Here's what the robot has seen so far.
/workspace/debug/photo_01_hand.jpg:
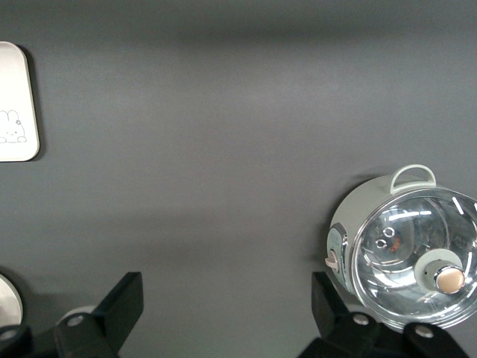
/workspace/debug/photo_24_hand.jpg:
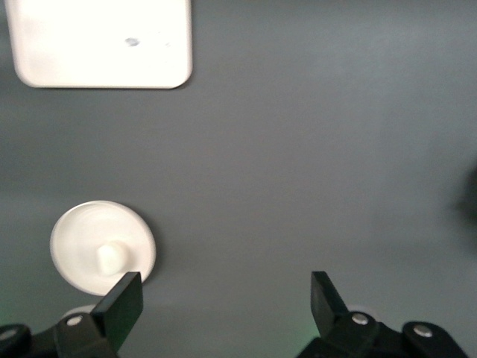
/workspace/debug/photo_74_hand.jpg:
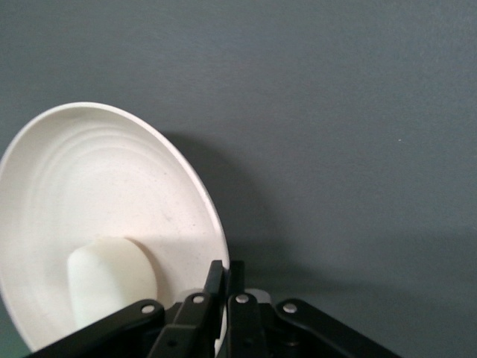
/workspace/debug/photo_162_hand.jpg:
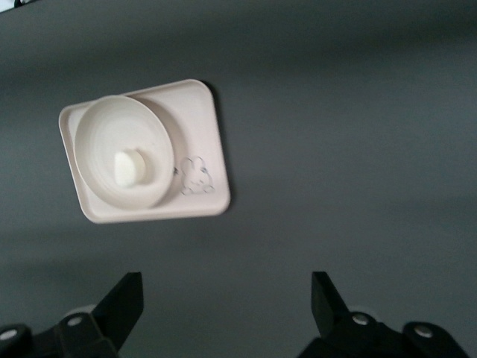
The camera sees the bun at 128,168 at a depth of 464 mm.
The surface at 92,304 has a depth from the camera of 611 mm.
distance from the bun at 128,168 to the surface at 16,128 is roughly 286 mm
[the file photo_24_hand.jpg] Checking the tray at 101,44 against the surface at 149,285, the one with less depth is the tray at 101,44.
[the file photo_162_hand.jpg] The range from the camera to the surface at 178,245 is 524 mm.
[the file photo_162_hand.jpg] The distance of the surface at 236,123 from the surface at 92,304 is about 495 mm.
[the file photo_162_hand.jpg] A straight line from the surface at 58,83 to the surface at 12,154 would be 191 mm long.
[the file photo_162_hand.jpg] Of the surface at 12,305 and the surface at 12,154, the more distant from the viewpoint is the surface at 12,305.
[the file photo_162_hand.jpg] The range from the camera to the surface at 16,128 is 557 mm.
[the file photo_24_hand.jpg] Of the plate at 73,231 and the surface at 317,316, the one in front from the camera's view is the surface at 317,316.
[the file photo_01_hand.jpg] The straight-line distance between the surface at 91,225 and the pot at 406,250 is 614 mm.
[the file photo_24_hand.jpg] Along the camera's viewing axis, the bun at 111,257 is 547 mm out.
